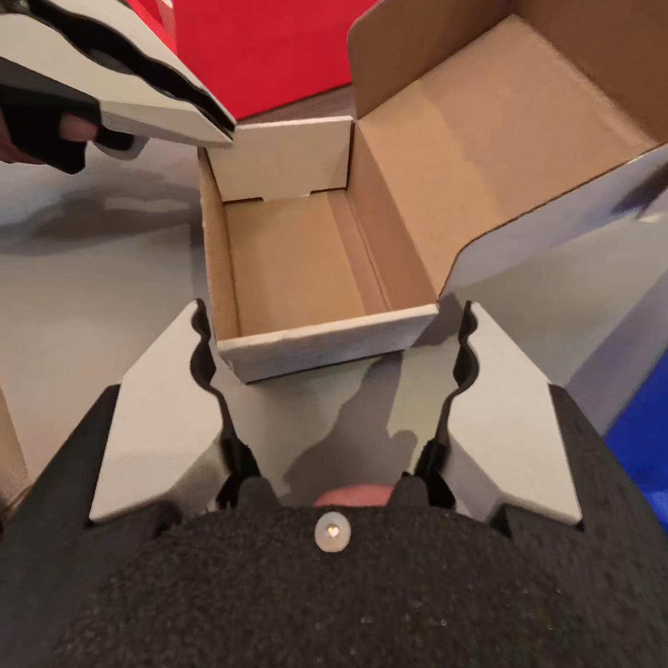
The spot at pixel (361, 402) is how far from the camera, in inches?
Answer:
About 7.0 inches from the camera.
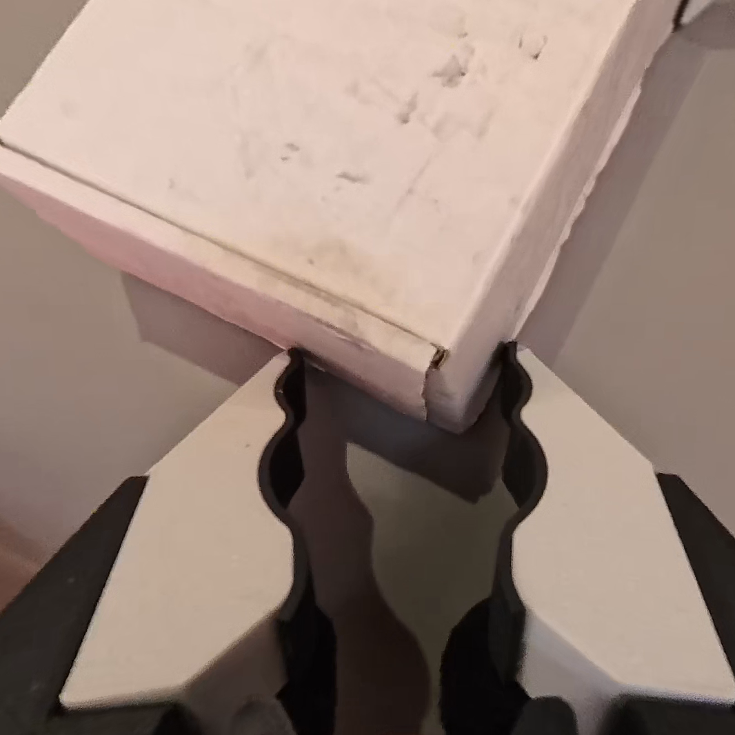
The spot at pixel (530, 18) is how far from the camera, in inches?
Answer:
About 4.6 inches from the camera.
